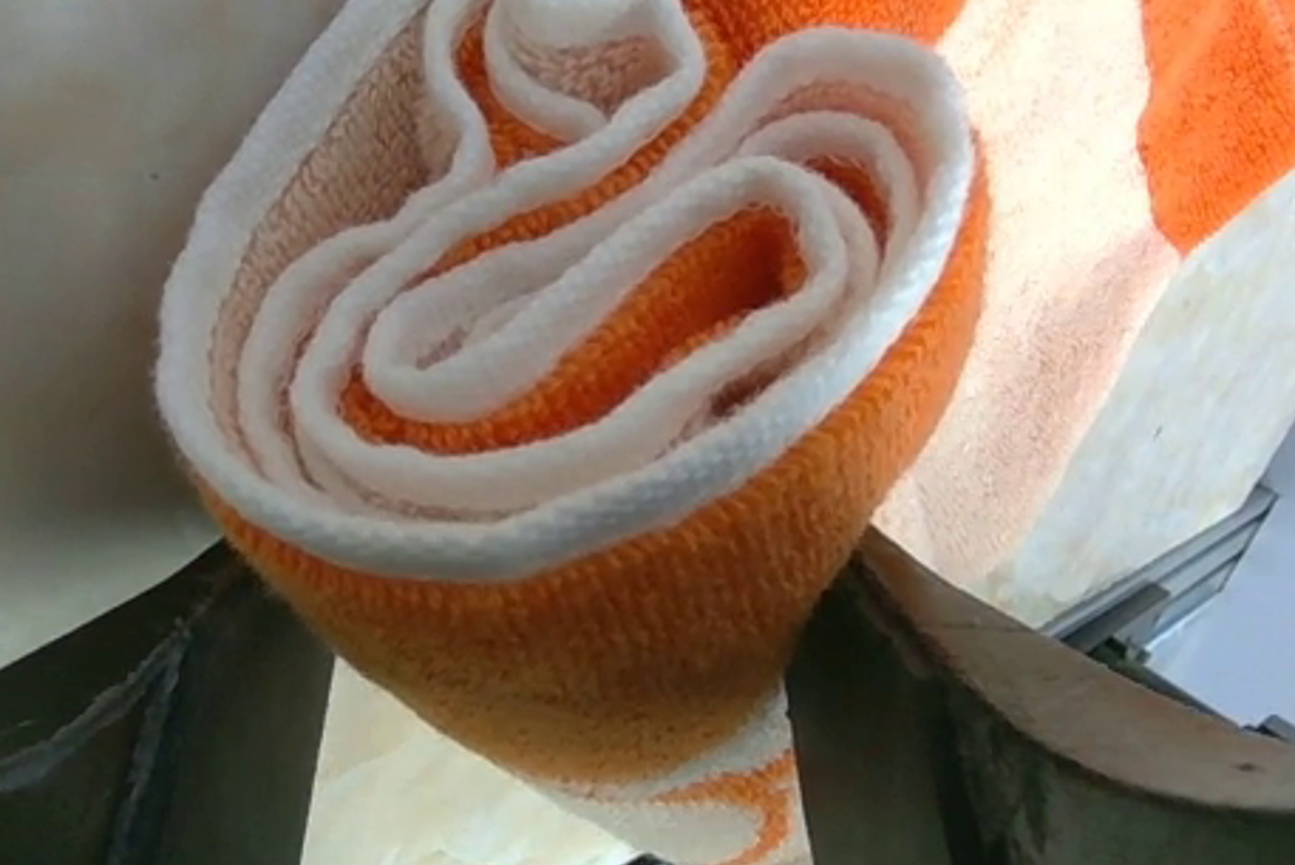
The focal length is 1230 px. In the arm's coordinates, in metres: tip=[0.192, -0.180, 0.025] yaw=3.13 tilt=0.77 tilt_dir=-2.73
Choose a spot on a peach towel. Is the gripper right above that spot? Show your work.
Peach towel: pixel (735, 174)
Spot straight below the gripper: (446, 433)
Gap right in the image: about 0.002 m
Gap up in the image: about 0.052 m
Image right, in the arm's axes = (cos(yaw), sin(yaw)) = (cos(3.13), sin(3.13)) = (-1.000, 0.012)
Image up, in the arm's axes = (-sin(yaw), cos(yaw)) = (-0.012, -1.000)
Move = gap right * image right + gap up * image up = 0.002 * (-1.000, 0.012) + 0.052 * (-0.012, -1.000) = (-0.003, -0.052) m
New position = tip + move = (0.192, -0.180) + (-0.003, -0.052) = (0.189, -0.232) m
Length of the move = sqrt((-0.003)^2 + (-0.052)^2) = 0.052 m
Lined up (within 0.02 m)? 0.052 >= 0.02, so no
